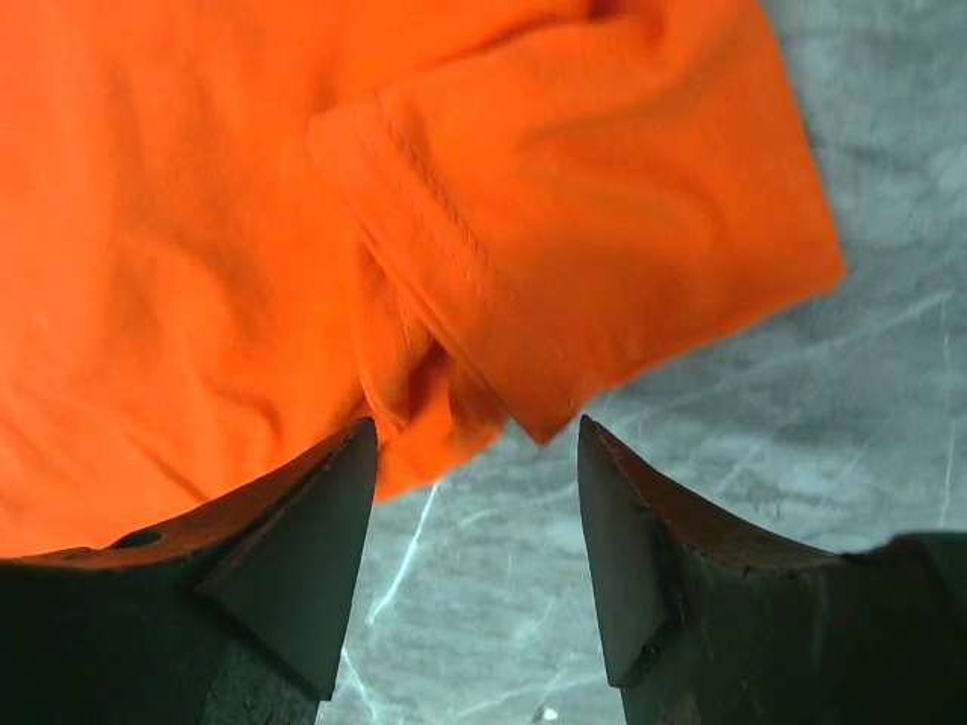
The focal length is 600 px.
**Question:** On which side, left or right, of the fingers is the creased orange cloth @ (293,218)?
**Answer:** left

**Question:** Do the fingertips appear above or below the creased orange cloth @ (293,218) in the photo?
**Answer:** below

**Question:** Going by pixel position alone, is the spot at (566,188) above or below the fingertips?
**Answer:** above

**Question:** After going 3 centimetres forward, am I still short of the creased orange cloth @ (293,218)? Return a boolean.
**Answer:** true

